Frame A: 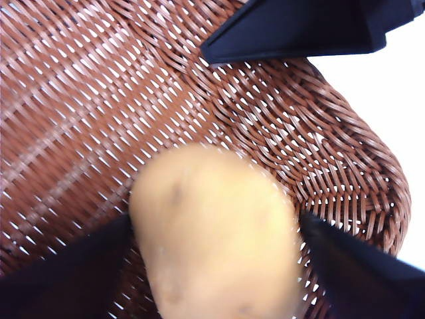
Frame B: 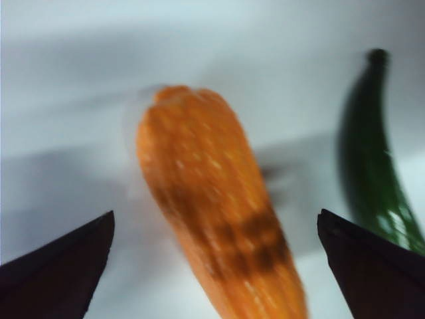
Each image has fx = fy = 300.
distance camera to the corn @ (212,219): 124 millimetres
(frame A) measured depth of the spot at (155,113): 177 millimetres
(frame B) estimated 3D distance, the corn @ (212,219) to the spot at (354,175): 97 millimetres
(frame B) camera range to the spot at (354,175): 175 millimetres
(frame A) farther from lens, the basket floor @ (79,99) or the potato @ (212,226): the basket floor
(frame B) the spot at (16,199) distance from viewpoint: 159 millimetres
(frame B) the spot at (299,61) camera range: 190 millimetres
